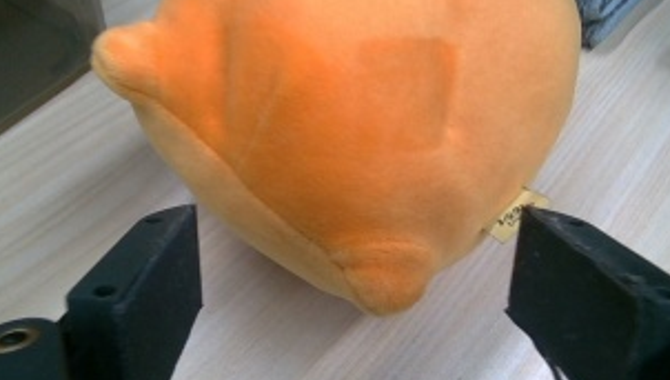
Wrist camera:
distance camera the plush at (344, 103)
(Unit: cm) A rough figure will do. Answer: 11 cm.
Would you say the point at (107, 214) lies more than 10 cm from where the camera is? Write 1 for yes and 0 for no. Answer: 1
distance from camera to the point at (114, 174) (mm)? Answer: 196 mm.
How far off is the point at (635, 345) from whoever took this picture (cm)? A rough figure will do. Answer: 7 cm.
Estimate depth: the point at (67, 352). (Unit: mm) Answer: 65 mm.
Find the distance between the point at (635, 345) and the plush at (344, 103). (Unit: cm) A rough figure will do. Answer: 7 cm.
